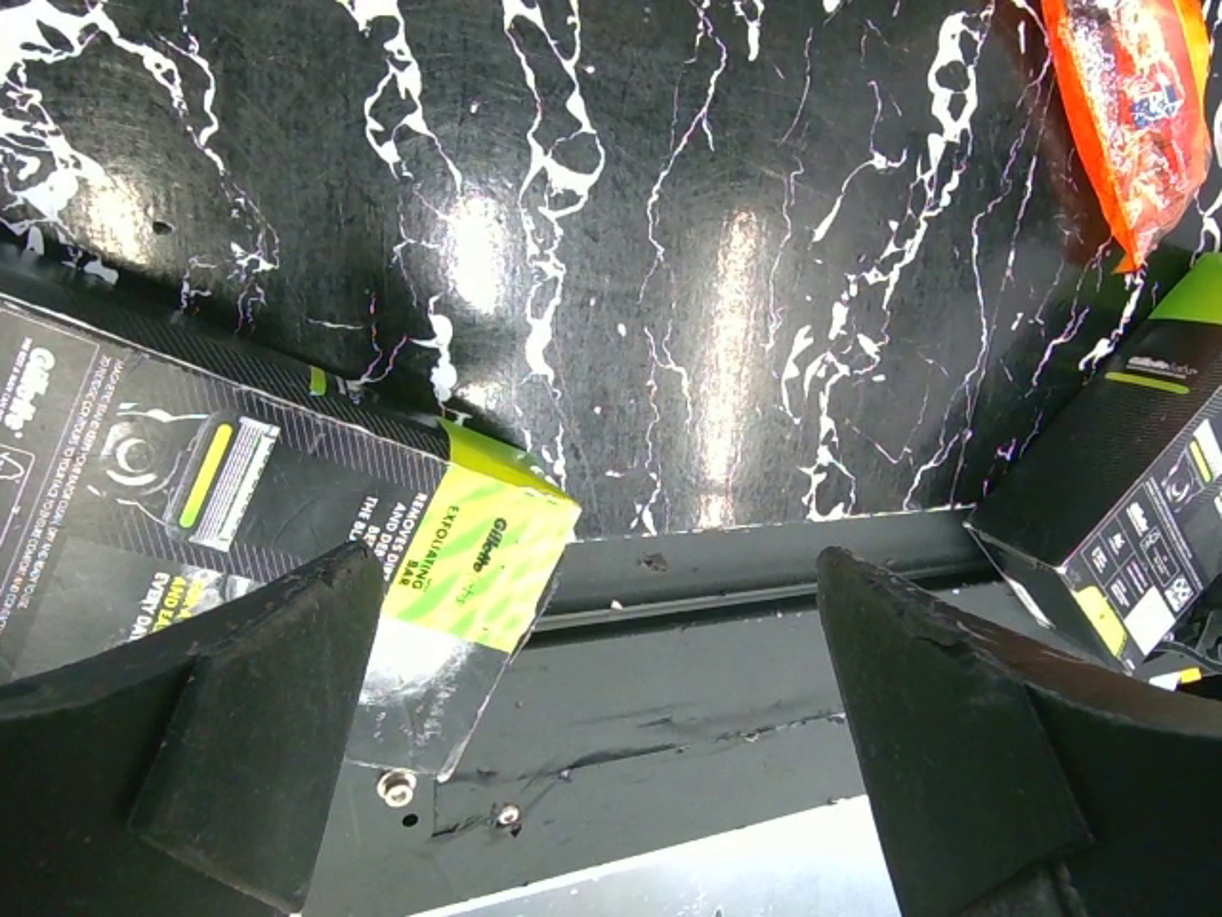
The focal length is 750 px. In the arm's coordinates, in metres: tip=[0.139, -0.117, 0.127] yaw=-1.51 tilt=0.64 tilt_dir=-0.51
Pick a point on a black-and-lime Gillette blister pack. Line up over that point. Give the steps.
Black-and-lime Gillette blister pack: at (184, 463)
Where the gripper would land: (490, 429)
Offset right in the image ≈ -0.082 m
Offset up in the image ≈ 0.008 m, after correcting for the viewing angle (in raw pixels, the point is below the landing spot)
Image right, in the arm's axes = (cos(yaw), sin(yaw)) = (cos(-1.51), sin(-1.51)) = (0.061, -0.998)
Image up, in the arm's axes = (-sin(yaw), cos(yaw)) = (0.998, 0.061)
Move = offset right × image right + offset up × image up = -0.082 × (0.061, -0.998) + 0.008 × (0.998, 0.061) = (0.003, 0.082) m
Target = tip + move = (0.139, -0.117) + (0.003, 0.082) = (0.142, -0.035) m
Length of the move = √(0.003² + 0.082²) = 0.082 m
Lined up already (within 0.02 m)? 0.082 ≥ 0.02, so no
